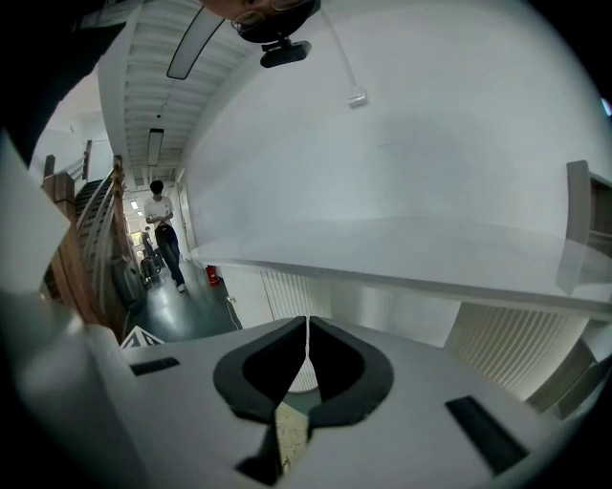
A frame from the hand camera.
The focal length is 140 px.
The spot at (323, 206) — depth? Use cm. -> Estimated at 71.0 centimeters.
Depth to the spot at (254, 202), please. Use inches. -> Around 40.5 inches.
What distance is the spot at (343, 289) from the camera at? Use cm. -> It's roughly 75.2 centimeters from the lens.
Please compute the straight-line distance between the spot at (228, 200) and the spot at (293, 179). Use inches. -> Close to 33.3 inches.
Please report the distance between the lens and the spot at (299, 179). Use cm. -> It's roughly 75.0 centimeters from the lens.
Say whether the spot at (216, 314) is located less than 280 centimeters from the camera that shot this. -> Yes
